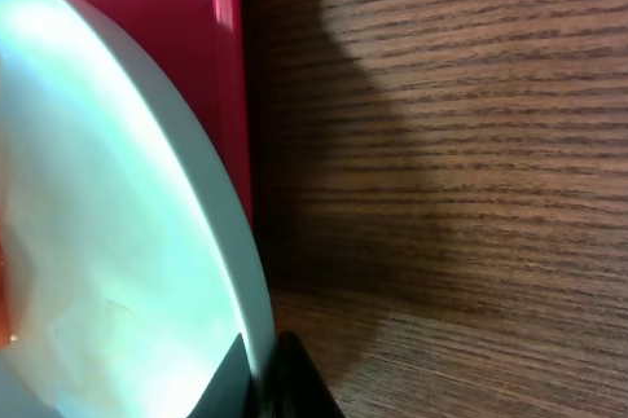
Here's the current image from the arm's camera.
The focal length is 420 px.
So is the plate at pixel 136,287 left of the fingers, or right of them? -> Left
Determine if the end effector, advanced 10mm along its pointing direction, would still be short of the plate at pixel 136,287. True or false? -> True
